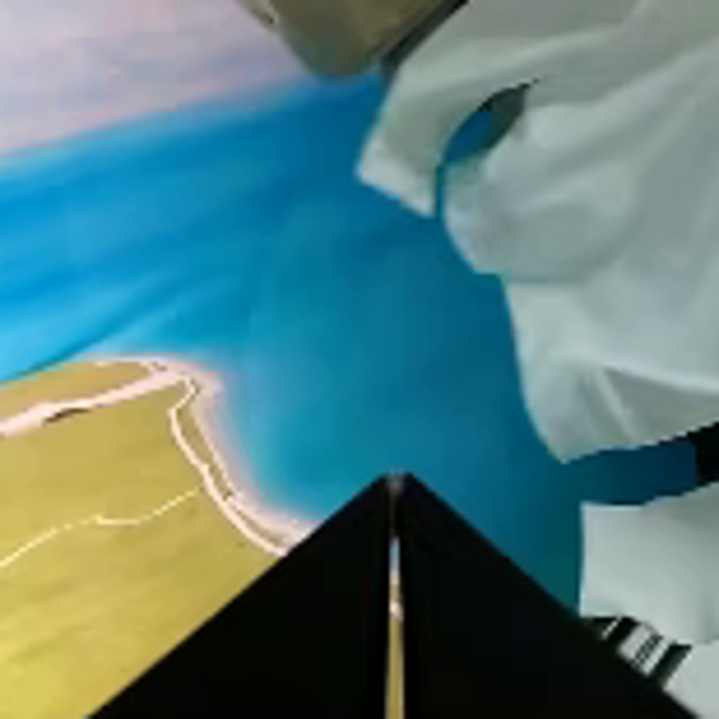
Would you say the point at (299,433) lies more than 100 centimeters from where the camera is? no
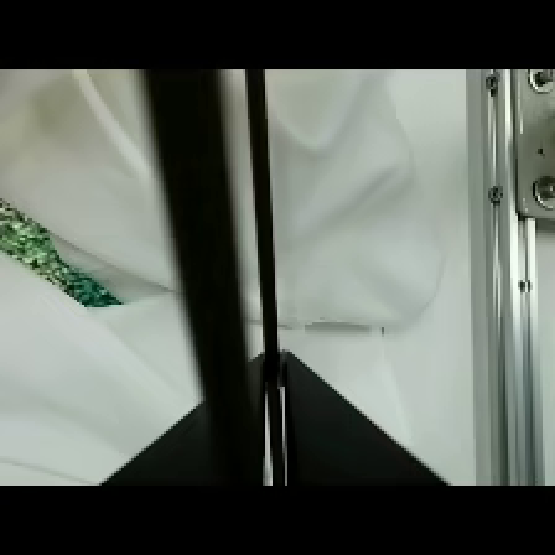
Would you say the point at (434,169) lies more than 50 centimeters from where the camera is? no
